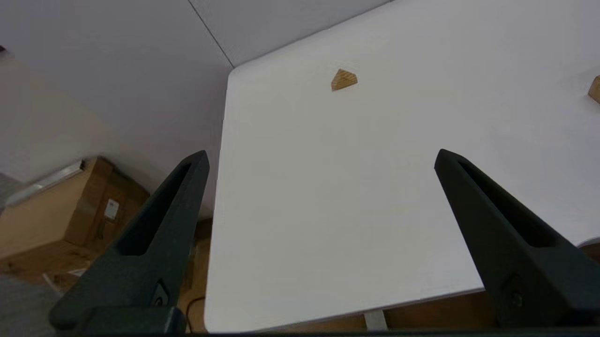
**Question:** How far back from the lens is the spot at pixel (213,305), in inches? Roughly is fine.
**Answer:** 16 inches

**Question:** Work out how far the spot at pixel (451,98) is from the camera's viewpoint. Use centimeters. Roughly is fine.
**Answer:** 45 centimeters

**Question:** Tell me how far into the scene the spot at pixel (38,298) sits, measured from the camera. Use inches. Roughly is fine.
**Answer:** 51 inches

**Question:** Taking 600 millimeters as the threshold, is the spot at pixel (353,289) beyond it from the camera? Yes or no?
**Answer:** no

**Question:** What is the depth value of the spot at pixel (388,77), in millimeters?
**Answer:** 523 millimeters

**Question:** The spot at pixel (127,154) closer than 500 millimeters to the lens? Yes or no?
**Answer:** no

